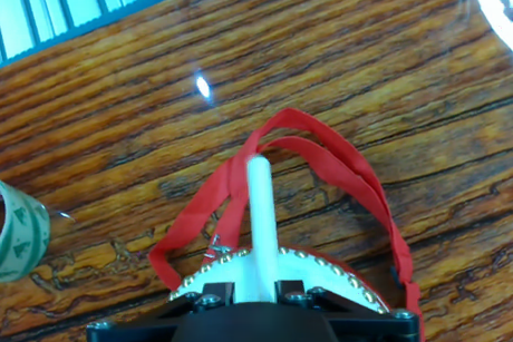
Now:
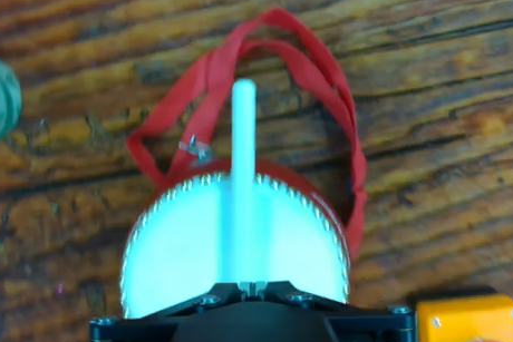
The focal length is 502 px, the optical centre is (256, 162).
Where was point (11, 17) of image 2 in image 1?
[46, 156]
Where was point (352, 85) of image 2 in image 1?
[377, 172]
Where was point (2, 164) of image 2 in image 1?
[26, 301]
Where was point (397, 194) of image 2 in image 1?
[455, 285]
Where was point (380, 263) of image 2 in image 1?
out of view
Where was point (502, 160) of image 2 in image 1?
out of view
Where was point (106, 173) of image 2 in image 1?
[131, 297]
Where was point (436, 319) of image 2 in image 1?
out of view
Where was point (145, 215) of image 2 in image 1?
hidden
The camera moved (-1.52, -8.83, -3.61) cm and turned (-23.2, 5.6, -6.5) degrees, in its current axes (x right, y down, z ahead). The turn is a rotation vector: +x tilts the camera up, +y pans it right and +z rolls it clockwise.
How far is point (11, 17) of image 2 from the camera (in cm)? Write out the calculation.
Same point in image 1: (46, 156)
Lens distortion: small
Corrected for the turn = (46, 156) rotated by (23.2, -5.6, 6.5) degrees = (-26, -98)
Parallax in y = -98 - 17 = -115 px
Pixels from centre = -98 - 162 = -260 px
Depth = (focal length * move down - pixels from centre * move ahead) / parallax = (502 * (-8.83) - (-260) * (-3.61)) / (-115) = (-4432.66 - 938.6) / (-115) = -5371.26 / (-115) = 46.7 cm
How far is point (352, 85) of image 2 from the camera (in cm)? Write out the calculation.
Same point in image 1: (377, 172)
Lens distortion: small
Corrected for the turn = (377, 172) rotated by (23.2, -5.6, 6.5) degrees = (342, -27)
Parallax in y = -27 - 85 = -112 px
Pixels from centre = -27 - 162 = -189 px
Depth = (focal length * move down - pixels from centre * move ahead) / parallax = (502 * (-8.83) - (-189) * (-3.61)) / (-112) = (-4432.66 - 682.29) / (-112) = -5114.95 / (-112) = 45.7 cm
